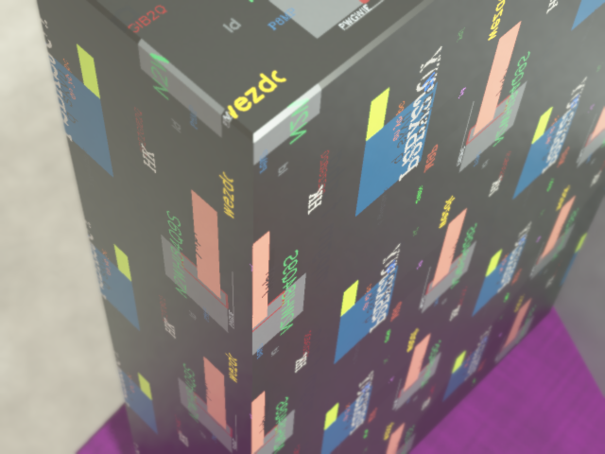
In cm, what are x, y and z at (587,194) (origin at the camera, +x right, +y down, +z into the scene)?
(9.4, -1.1, 40.1)

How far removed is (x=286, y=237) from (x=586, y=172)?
0.182 m

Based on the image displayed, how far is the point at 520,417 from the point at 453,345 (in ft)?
0.313

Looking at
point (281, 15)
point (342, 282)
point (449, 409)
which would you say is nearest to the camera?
point (281, 15)

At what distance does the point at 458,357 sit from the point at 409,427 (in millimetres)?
34

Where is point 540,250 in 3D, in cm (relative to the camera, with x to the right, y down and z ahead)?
(7.9, 0.8, 40.3)

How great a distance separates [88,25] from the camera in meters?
0.205

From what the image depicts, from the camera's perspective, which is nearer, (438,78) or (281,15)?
(281,15)

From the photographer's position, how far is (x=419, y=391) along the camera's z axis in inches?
15.91

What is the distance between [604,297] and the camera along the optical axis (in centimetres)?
45.7

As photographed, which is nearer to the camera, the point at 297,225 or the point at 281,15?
the point at 281,15

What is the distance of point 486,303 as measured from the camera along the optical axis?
39.3cm

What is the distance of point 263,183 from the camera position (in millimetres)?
198

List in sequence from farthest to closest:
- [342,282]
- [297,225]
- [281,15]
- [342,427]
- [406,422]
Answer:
[406,422] → [342,427] → [342,282] → [297,225] → [281,15]

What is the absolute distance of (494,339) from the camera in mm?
446

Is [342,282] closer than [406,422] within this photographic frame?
Yes

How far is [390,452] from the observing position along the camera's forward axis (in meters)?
0.438

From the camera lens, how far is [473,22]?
222mm

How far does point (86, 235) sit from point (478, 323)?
1208 millimetres

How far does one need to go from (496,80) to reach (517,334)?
23.8cm

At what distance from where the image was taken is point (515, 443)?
472 millimetres

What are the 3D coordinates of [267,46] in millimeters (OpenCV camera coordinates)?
(-6, -29, 194)

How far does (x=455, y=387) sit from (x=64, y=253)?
1.158m
